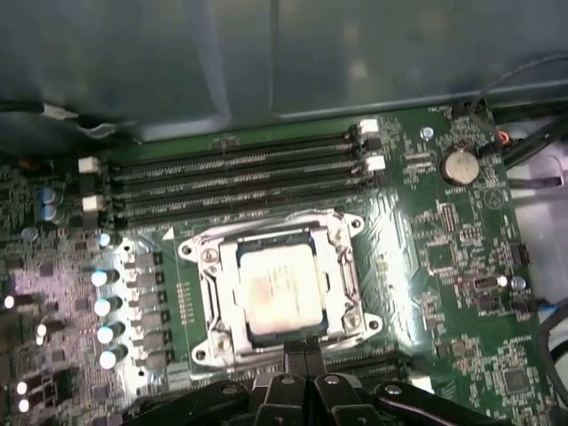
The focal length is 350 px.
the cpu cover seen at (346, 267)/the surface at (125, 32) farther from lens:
The cpu cover seen at (346, 267).
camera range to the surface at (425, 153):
0.21 m.
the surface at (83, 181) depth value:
0.18 m.
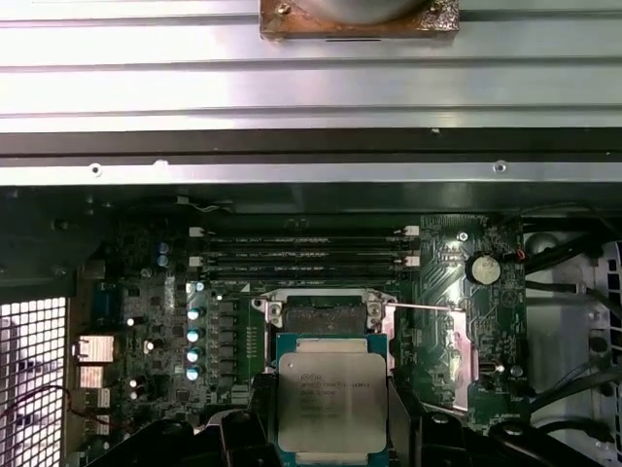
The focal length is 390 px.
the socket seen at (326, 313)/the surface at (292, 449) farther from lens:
The socket seen at (326, 313).
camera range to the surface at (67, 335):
0.24 m.
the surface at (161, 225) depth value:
0.28 m.
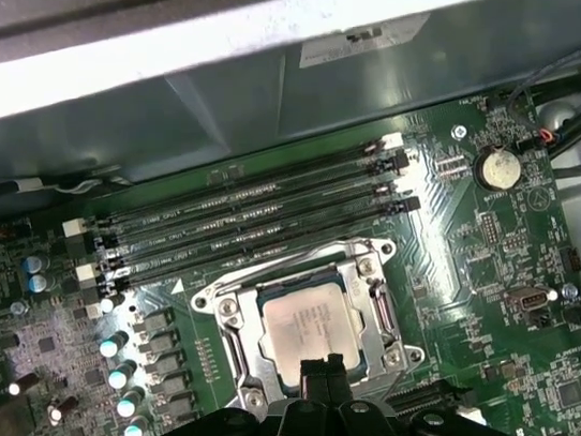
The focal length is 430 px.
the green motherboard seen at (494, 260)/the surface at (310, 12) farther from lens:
The green motherboard seen at (494, 260).
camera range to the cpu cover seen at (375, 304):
0.20 m.
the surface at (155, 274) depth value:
0.20 m.
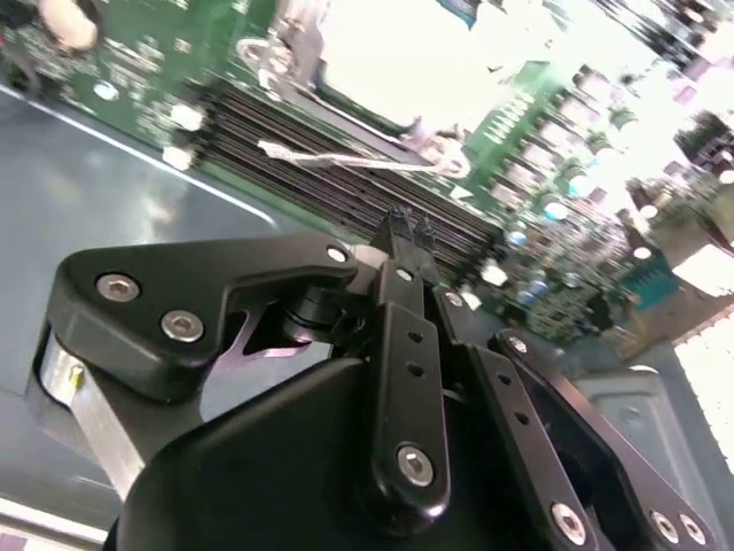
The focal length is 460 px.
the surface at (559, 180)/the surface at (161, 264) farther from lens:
The surface at (559, 180).
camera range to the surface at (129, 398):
0.07 m.
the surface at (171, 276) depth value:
0.08 m.
